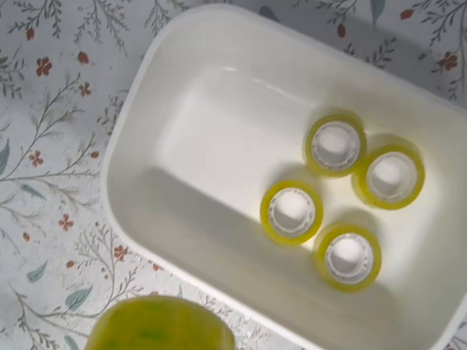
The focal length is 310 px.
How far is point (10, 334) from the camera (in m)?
0.296
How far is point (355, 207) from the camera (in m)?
0.251
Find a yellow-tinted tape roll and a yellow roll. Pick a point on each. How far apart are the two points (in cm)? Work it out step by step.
Yellow-tinted tape roll: at (397, 151), depth ≈ 23.2 cm
Yellow roll: at (335, 137), depth ≈ 24.7 cm
Gap across the image ≈ 4.3 cm
Depth gap = 24.7 − 23.2 = 1.5 cm
Straight-line distance = √(gap across the image² + depth gap²) = √(4.3² + 1.5²) = 4.6 cm
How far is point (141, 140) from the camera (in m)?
0.237
